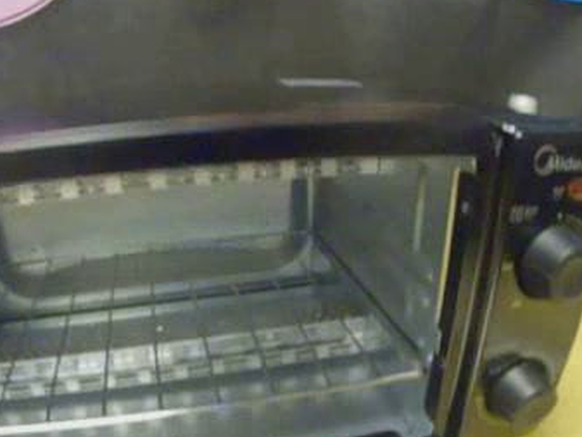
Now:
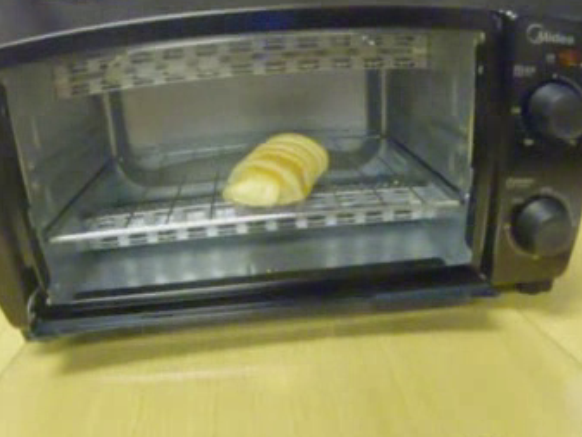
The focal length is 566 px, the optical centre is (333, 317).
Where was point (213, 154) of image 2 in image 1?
[107, 256]
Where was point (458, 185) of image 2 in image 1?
[417, 342]
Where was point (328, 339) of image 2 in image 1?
out of view
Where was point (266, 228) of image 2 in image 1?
[180, 400]
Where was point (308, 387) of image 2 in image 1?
out of view
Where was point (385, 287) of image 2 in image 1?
out of view
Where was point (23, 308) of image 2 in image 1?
out of view
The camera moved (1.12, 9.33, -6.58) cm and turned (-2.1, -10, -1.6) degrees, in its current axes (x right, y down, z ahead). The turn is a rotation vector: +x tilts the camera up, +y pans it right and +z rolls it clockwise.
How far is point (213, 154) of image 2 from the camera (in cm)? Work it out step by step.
Same point in image 1: (107, 256)
Lens distortion: too large to triangulate
Estimated depth ≈ 42.4 cm
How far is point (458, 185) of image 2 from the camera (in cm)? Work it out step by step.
Same point in image 1: (417, 342)
Lens distortion: too large to triangulate
Estimated depth ≈ 31.6 cm
